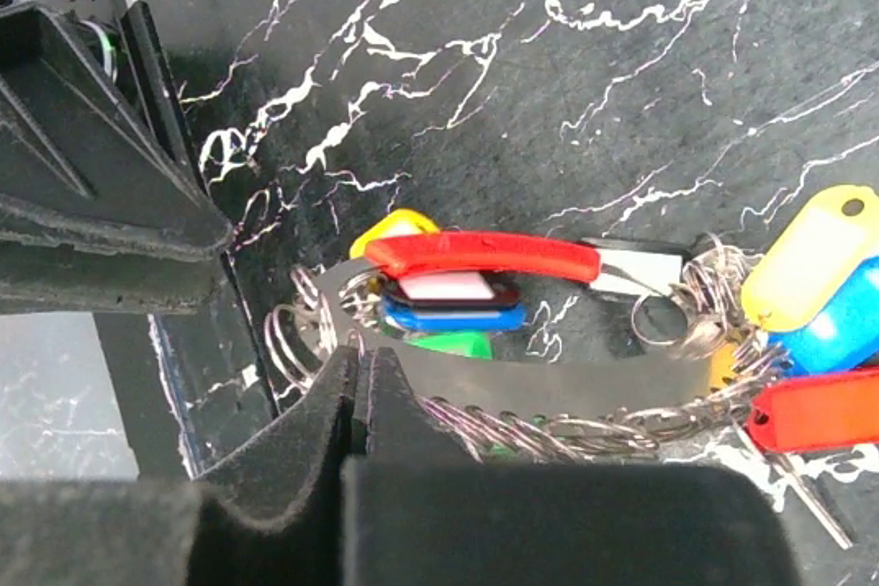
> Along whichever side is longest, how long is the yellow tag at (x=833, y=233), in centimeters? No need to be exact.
5 centimeters
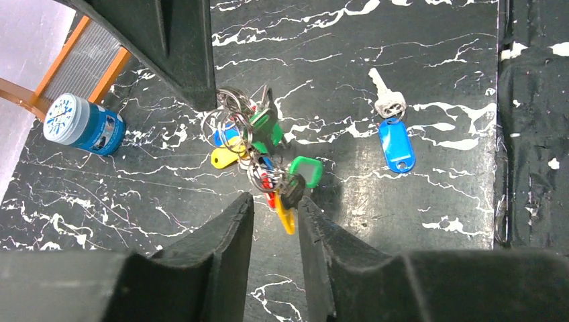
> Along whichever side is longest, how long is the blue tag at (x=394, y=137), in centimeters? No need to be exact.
5 centimeters
